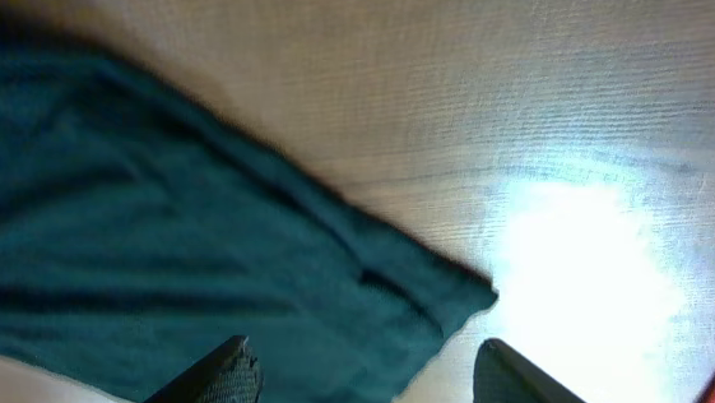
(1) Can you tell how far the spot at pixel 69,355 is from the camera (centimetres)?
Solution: about 30.7 cm
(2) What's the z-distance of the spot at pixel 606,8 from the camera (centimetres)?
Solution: about 16.6 cm
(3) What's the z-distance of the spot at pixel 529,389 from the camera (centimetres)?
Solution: about 6.7 cm
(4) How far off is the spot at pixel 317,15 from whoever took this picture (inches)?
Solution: about 6.9 in
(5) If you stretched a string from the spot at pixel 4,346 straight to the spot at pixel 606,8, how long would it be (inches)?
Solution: about 16.9 in
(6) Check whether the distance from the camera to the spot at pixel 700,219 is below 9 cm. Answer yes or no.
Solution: no
